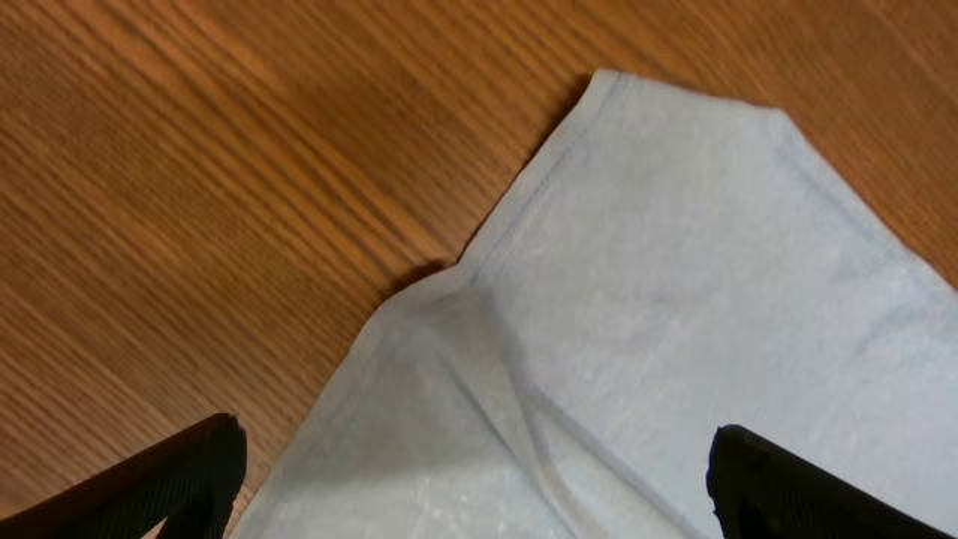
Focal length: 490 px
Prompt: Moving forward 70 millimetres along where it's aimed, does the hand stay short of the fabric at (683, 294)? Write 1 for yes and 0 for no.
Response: 1

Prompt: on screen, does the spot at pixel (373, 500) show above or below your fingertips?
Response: The spot at pixel (373, 500) appears below the fingertips in the shot.

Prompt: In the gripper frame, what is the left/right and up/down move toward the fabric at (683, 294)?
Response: Move the gripper 86 millimetres to the right and 27 millimetres down.

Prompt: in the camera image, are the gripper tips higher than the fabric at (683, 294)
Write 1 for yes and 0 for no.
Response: 0.

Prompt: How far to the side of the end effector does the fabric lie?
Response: My estimate is 86 millimetres to the right.

